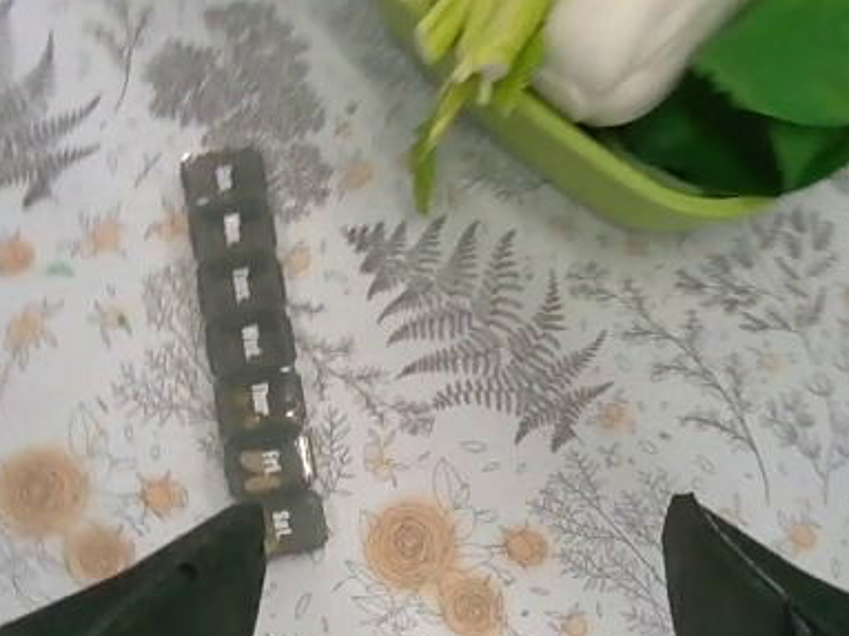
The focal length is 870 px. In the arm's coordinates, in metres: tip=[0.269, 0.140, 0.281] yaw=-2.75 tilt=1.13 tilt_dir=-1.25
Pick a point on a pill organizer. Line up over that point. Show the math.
Pill organizer: pixel (262, 411)
Spot straight below the gripper: (387, 595)
Error right in the image ≈ -0.061 m
Error up in the image ≈ 0.081 m
Image right, in the arm's axes = (cos(yaw), sin(yaw)) = (cos(-2.75), sin(-2.75)) = (-0.924, -0.382)
Image up, in the arm's axes = (-sin(yaw), cos(yaw)) = (0.382, -0.924)
Move = error right × image right + error up × image up = -0.061 × (-0.924, -0.382) + 0.081 × (0.382, -0.924) = (0.087, -0.052) m
New position = tip + move = (0.269, 0.140) + (0.087, -0.052) = (0.356, 0.088) m
Length of the move = √(0.087² + (-0.052)²) = 0.101 m
Lined up before moving (within 0.02 m)? 0.101 ≥ 0.02, so no
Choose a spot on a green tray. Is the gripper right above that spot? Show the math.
Green tray: pixel (601, 180)
Spot straight below the gripper: (387, 595)
Error right in the image ≈ 0.090 m
Error up in the image ≈ 0.188 m
Image right, in the arm's axes = (cos(yaw), sin(yaw)) = (cos(-2.75), sin(-2.75)) = (-0.924, -0.382)
Image up, in the arm's axes = (-sin(yaw), cos(yaw)) = (0.382, -0.924)
Move = error right × image right + error up × image up = 0.090 × (-0.924, -0.382) + 0.188 × (0.382, -0.924) = (-0.011, -0.208) m
New position = tip + move = (0.269, 0.140) + (-0.011, -0.208) = (0.258, -0.068) m
Length of the move = √((-0.011)² + (-0.208)²) = 0.208 m
Lined up (within 0.02 m)? 0.208 ≥ 0.02, so no
